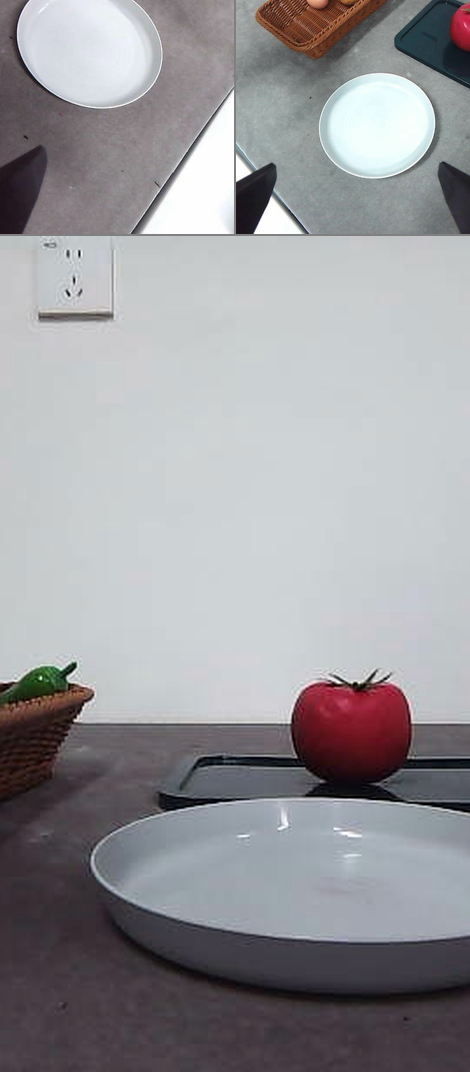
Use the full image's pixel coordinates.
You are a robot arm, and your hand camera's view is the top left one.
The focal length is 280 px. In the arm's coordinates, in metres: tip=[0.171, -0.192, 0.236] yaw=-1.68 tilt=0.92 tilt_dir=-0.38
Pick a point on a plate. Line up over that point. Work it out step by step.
Plate: pixel (89, 42)
Where the gripper would land: (80, 208)
Error right in the picture ≈ -0.014 m (measured in the arm's xy plane; from this camera angle, the point appears right of the landing spot)
Error up in the picture ≈ 0.202 m
Picture right, in the arm's axes = (cos(yaw), sin(yaw)) = (cos(-1.68), sin(-1.68)) = (-0.109, -0.994)
Picture up, in the arm's axes = (-sin(yaw), cos(yaw)) = (0.994, -0.109)
Move = error right * picture right + error up * picture up = -0.014 * (-0.109, -0.994) + 0.202 * (0.994, -0.109) = (0.202, -0.008) m
New position = tip + move = (0.171, -0.192) + (0.202, -0.008) = (0.373, -0.200) m
Length of the move = sqrt(0.202^2 + (-0.008)^2) = 0.202 m
Lined up before the move (within 0.02 m)? 0.202 >= 0.02, so no
